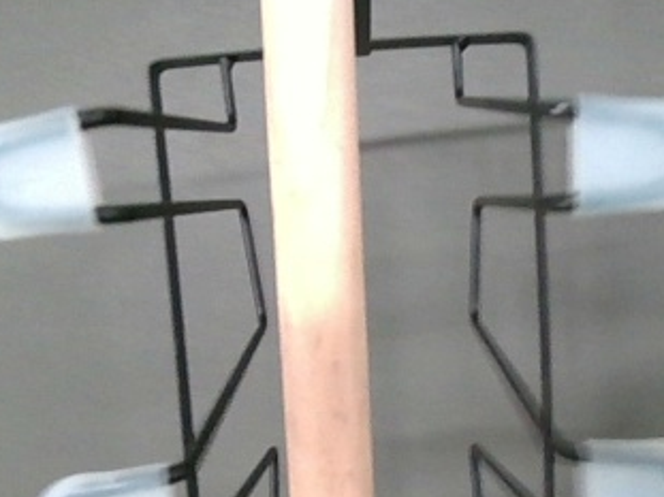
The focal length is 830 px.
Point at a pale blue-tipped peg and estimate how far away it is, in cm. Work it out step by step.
Pixel: (18, 175)
Edges: (10, 121), (29, 235)
Size in pixels = sqrt((29 - 10)**2 + (235 - 121)**2) = 116 px
Real size ~ 2.1 cm
Depth = focal length * real size / size in pixels = 830 * 2.1 / 116 = 15.0 cm
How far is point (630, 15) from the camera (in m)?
0.383
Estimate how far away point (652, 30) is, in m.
0.383
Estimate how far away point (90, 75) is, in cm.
40.9
